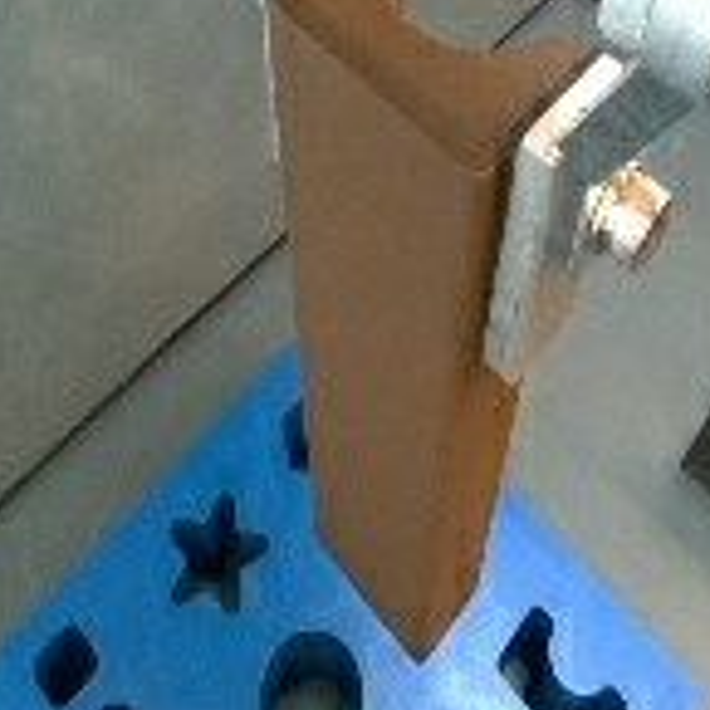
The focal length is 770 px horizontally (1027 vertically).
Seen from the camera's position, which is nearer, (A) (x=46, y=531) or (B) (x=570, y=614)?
(B) (x=570, y=614)

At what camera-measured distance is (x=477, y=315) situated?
133mm

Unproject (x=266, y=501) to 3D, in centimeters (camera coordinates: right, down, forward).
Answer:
(-4.1, 5.2, 35.9)

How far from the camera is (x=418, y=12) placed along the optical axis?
52.5 centimetres

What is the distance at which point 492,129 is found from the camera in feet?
0.379

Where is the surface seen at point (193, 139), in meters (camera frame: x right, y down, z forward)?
(-0.095, -0.095, 0.454)

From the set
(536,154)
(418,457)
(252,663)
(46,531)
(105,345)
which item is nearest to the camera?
(536,154)

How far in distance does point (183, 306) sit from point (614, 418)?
0.847ft

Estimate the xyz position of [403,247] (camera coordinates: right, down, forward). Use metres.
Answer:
(0.008, -0.014, 0.132)

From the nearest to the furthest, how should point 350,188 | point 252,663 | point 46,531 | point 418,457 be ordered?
point 350,188 < point 418,457 < point 252,663 < point 46,531

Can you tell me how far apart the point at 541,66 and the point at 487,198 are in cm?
2.1

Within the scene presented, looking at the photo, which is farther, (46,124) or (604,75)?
(46,124)

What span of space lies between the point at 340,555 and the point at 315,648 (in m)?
0.129

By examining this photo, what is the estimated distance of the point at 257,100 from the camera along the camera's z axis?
0.476m

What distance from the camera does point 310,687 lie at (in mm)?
368

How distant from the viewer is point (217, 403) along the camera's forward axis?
1.450 feet

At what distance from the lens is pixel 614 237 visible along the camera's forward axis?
118mm

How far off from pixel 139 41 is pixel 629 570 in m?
0.346

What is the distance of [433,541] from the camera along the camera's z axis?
7.02 inches

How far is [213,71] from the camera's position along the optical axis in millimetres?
459

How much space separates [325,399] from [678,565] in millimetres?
295

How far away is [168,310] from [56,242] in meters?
0.069

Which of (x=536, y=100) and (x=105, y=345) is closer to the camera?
(x=536, y=100)
